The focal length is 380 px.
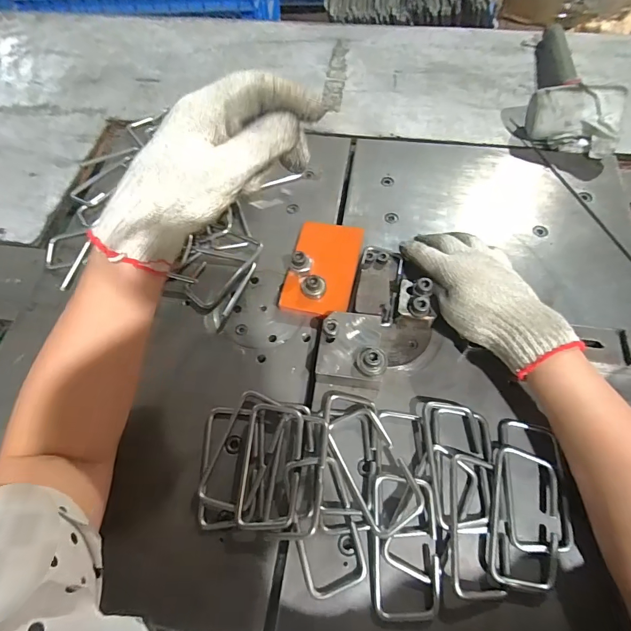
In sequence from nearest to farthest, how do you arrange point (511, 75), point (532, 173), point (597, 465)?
point (597, 465)
point (532, 173)
point (511, 75)

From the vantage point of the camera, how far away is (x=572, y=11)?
1952 millimetres

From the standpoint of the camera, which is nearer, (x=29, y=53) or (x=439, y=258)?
(x=439, y=258)

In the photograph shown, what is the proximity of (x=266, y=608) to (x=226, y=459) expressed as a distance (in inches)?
4.80

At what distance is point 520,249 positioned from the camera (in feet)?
1.526

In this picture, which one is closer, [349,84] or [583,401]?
[583,401]

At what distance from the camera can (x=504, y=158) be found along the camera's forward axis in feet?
1.735

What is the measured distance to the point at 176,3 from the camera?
1259 mm

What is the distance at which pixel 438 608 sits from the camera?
11.74 inches

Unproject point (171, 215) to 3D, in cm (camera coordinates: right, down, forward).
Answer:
(-9.6, -6.6, 25.2)

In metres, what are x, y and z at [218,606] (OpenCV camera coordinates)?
(-0.080, 0.241, 0.315)

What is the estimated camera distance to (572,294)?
43.1 centimetres

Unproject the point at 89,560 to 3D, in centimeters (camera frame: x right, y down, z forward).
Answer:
(-15.7, 17.1, 26.5)

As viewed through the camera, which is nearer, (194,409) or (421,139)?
(194,409)

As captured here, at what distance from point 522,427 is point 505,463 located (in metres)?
0.038

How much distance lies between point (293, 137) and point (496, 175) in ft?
1.231

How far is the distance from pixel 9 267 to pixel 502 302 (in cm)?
56.6

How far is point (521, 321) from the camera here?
0.329m

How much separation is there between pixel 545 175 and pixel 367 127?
0.259 meters

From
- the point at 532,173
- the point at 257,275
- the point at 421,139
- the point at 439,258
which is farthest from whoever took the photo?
the point at 421,139

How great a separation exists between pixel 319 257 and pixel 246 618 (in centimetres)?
35.3

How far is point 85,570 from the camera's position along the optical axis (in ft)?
0.839

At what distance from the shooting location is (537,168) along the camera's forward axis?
1.681 feet
